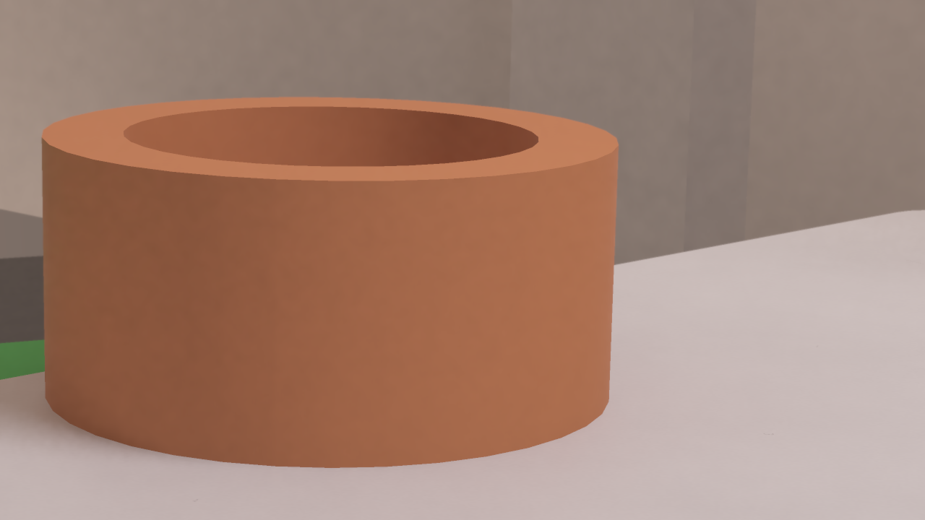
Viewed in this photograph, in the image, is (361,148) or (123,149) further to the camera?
(361,148)

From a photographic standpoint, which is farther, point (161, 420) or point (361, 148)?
point (361, 148)

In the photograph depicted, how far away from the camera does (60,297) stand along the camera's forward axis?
0.39 meters

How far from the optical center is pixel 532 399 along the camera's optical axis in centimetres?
38.3

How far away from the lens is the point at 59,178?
38.7 cm

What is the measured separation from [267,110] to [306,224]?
0.09 metres

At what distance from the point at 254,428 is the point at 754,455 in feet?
0.28

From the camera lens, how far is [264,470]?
36.8 cm

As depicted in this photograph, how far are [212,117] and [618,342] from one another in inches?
3.76

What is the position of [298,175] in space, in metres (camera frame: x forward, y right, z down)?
(0.365, -0.027, -0.014)

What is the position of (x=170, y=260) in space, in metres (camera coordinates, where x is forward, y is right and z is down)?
(0.369, -0.048, 0.000)

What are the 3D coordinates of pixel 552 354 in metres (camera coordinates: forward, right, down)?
(0.386, 0.015, 0.016)

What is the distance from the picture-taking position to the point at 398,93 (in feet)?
15.08

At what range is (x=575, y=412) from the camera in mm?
394

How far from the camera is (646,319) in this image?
48.4cm

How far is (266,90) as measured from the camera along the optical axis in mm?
4845

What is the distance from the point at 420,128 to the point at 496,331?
0.08m

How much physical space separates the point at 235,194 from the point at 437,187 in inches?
1.29

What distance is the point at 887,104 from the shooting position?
12.681ft

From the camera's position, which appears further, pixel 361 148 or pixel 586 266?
pixel 361 148

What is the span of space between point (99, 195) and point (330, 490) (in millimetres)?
65
